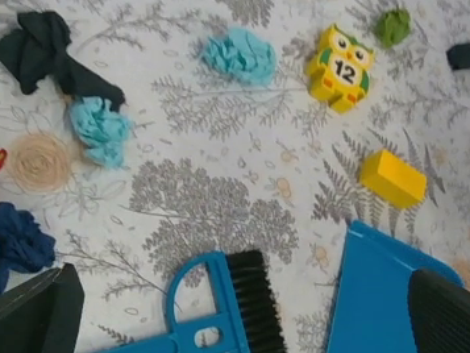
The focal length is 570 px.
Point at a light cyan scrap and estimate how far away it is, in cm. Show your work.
Position in the image: (238, 54)
Edge pixels: (208, 38), (275, 71)
Size in pixels = √((275 − 208)² + (71 − 38)²) = 75 px
True size ≈ 6.1 cm
Distance = focal length × true size ÷ size in pixels = 570 × 6.1 ÷ 75 = 46.4 cm
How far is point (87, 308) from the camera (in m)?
0.344
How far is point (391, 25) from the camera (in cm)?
52.8
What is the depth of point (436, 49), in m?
0.580
